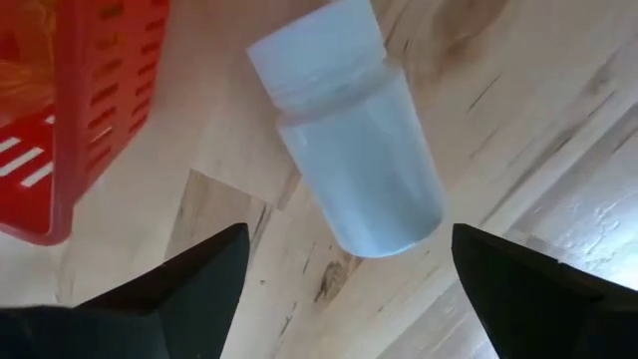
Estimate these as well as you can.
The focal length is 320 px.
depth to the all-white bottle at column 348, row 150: 8.7 cm
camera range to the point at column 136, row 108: 10.9 cm
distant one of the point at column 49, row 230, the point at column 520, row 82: The point at column 520, row 82
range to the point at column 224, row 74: 11.8 cm
